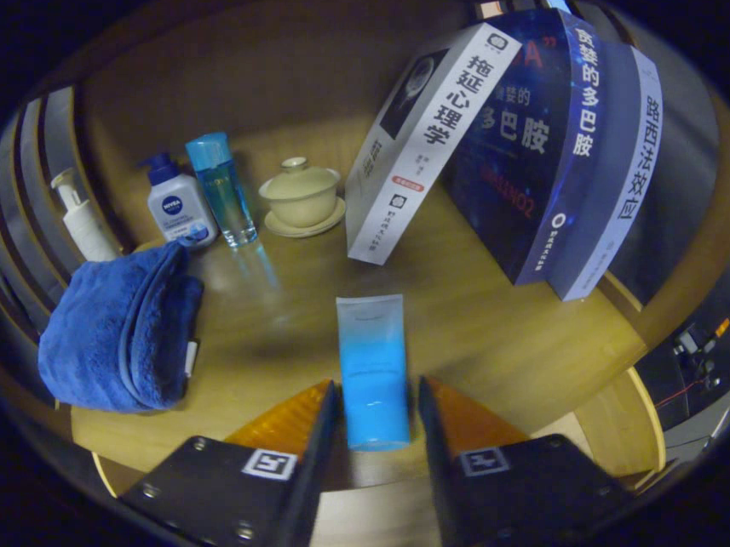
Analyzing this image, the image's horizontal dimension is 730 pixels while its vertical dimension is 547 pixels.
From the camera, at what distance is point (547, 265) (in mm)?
184

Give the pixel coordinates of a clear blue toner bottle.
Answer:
[220,186]

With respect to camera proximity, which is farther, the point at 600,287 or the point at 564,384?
the point at 600,287

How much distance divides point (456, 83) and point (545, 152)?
75mm

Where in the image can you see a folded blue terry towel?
(115, 336)

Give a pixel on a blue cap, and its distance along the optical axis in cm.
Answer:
(160, 169), 20.6 cm

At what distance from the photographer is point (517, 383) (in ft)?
0.459

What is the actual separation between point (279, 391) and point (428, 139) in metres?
0.203

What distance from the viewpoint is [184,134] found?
0.236 m

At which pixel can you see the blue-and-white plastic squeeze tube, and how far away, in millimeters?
(371,370), 135 millimeters

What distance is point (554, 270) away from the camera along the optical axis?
185 mm

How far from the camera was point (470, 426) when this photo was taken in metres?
0.087

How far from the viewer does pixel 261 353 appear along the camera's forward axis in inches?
6.94

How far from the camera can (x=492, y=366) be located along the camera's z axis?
0.500 feet

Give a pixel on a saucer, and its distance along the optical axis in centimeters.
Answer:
[312,230], 25.8 centimeters

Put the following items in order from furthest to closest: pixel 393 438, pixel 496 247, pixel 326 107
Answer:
pixel 326 107 → pixel 496 247 → pixel 393 438

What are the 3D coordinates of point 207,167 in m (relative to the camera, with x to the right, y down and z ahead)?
(-0.140, -0.108, 0.202)

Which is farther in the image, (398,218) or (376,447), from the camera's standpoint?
(398,218)

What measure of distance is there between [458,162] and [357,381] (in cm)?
26.7

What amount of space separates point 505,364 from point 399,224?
0.133 meters

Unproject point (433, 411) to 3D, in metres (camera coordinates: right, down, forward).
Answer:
(0.029, 0.069, 0.105)

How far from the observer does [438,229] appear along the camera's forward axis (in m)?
0.267

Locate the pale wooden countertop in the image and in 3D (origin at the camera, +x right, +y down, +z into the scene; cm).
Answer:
(511, 336), at (9.9, 4.9, 16.6)
